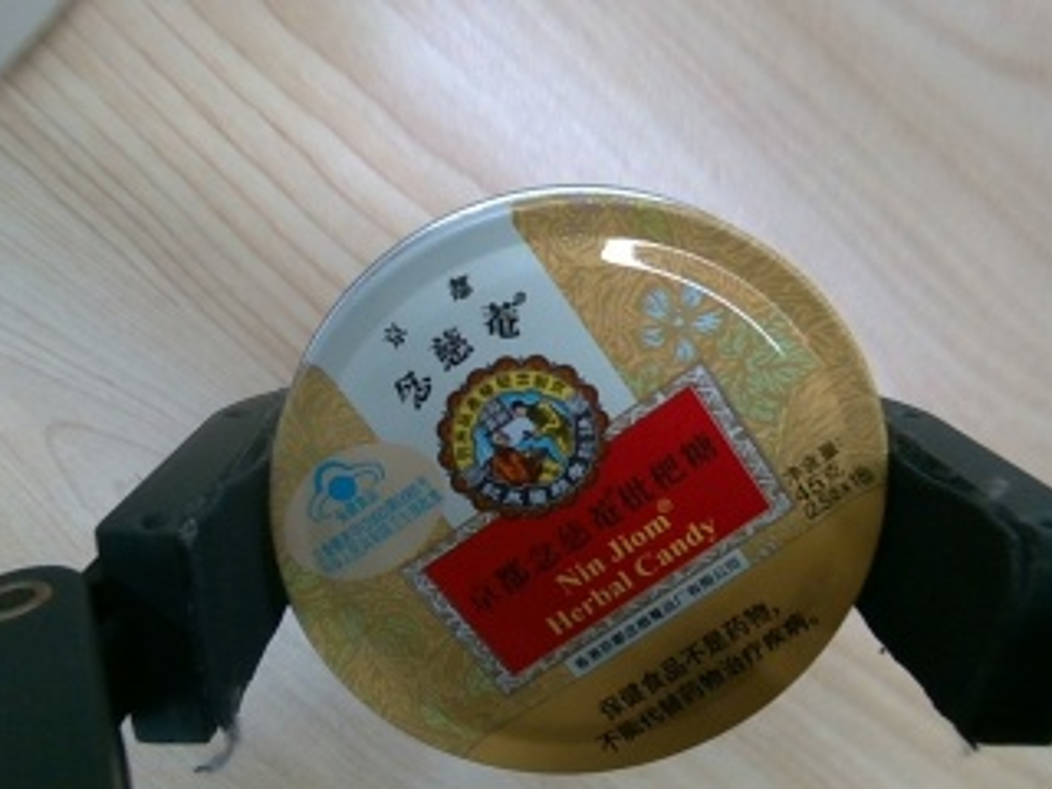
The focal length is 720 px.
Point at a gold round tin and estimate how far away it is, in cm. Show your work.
Position in the image: (576, 504)
Endpoints: (274, 479), (882, 479)
Apparent span = 882 - 274 = 608 px
Real span: about 6.1 cm
Distance = focal length * real span / apparent span = 720 * 6.1 / 608 = 7.2 cm
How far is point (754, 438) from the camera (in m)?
0.07
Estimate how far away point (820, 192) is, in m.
0.17
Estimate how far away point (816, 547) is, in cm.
7.2
